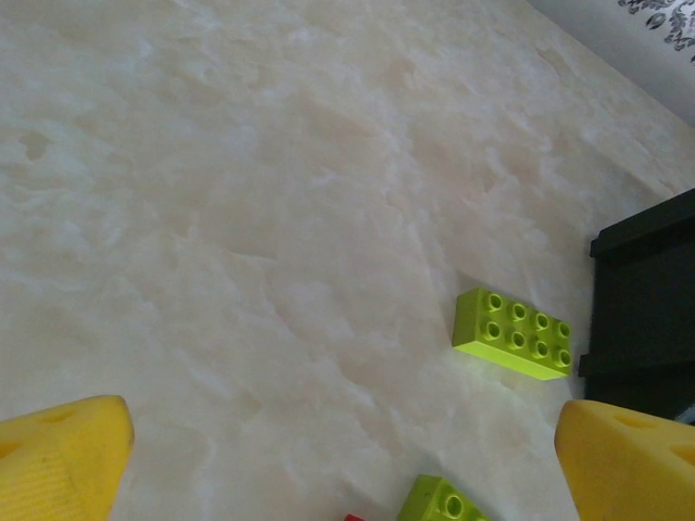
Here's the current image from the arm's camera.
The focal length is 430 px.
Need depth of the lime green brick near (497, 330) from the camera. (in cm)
About 21.9 cm
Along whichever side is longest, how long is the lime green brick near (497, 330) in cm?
About 6.6 cm
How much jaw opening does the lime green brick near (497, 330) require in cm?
About 3.4 cm
